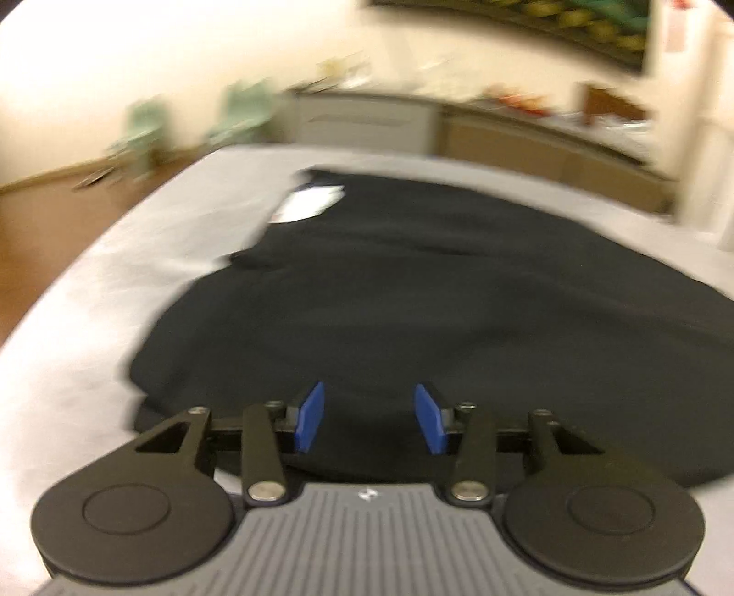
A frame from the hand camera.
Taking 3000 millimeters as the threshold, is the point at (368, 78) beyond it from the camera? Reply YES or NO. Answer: NO
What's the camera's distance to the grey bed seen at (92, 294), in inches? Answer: About 8.8 inches
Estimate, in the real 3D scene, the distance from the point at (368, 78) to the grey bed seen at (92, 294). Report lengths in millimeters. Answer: About 1519 millimeters
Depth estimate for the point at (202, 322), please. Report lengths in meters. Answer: About 0.209 meters
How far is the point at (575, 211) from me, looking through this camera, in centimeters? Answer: About 38.5 centimeters
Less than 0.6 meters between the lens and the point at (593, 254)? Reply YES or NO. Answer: YES
